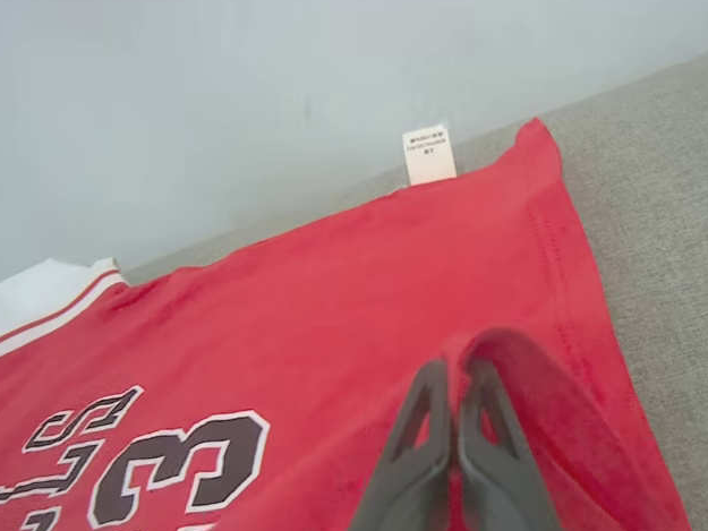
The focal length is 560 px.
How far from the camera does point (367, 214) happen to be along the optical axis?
0.30 meters

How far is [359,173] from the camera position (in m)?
0.55

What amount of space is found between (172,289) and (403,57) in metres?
0.27

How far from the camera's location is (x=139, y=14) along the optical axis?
1.611 ft

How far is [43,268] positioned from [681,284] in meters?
0.40

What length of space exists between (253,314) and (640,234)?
0.622ft

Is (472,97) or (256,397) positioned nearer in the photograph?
(256,397)

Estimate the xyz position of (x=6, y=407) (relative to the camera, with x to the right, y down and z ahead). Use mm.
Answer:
(-193, 81, 344)

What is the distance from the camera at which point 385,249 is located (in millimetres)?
276

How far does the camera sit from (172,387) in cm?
28.3

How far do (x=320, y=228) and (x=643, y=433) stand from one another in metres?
0.21

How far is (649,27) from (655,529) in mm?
442

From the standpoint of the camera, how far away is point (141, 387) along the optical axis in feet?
0.97

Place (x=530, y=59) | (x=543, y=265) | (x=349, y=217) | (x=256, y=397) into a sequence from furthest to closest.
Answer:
(x=530, y=59)
(x=349, y=217)
(x=256, y=397)
(x=543, y=265)

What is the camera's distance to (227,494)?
0.21 m

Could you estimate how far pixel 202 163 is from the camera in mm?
563

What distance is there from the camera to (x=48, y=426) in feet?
1.01

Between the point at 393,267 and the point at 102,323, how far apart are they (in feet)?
0.63

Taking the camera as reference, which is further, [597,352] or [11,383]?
[11,383]

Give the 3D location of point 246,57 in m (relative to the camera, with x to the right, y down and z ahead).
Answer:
(-0.081, -0.163, 0.501)

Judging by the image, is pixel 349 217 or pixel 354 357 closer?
pixel 354 357

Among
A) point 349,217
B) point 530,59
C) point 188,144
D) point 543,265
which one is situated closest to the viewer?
point 543,265

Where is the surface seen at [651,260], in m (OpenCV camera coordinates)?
(0.115, -0.004, 0.201)
